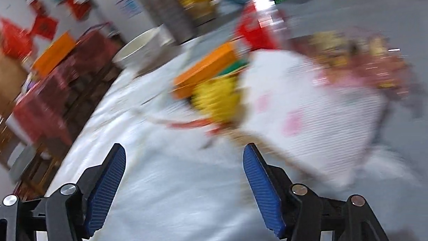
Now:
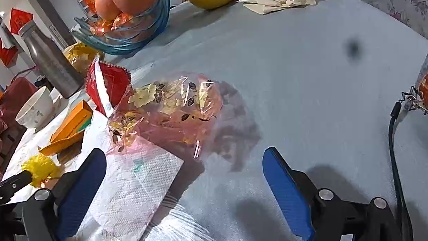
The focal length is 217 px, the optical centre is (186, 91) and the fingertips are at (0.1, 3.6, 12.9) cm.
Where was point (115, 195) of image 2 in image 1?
[328, 130]
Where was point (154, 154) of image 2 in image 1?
[367, 91]
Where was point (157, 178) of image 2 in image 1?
[369, 114]
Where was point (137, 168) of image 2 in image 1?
[351, 102]
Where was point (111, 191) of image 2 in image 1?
[324, 125]
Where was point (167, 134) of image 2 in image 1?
[371, 76]
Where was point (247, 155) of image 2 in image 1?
[424, 107]
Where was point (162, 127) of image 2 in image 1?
[363, 69]
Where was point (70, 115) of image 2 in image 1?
[210, 57]
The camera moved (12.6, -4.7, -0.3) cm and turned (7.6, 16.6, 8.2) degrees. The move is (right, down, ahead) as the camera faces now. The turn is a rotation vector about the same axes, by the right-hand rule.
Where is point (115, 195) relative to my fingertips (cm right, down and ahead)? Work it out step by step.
Same point in image 1: (328, 130)
Lens distortion: too large to triangulate
Estimated depth ≈ 15.6 cm
Right of the camera ≈ -5.8 cm
Down from the camera ≈ 8.5 cm
From the fingertips = (right, down, depth) - fingertips = (-5.8, 8.5, 15.6) - (0.1, 3.6, 12.9) = (-5.9, 4.9, 2.7) cm
Would closing now pinch that exact spot? no
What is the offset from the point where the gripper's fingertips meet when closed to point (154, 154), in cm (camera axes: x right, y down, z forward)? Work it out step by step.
Same point in image 1: (367, 91)
Lens distortion: too large to triangulate
Estimated depth ≈ 16.6 cm
Right of the camera ≈ -2.5 cm
Down from the camera ≈ 5.0 cm
From the fingertips = (right, down, depth) - fingertips = (-2.5, 5.0, 16.6) - (0.1, 3.6, 12.9) = (-2.6, 1.4, 3.7) cm
Would closing now pinch that exact spot? no
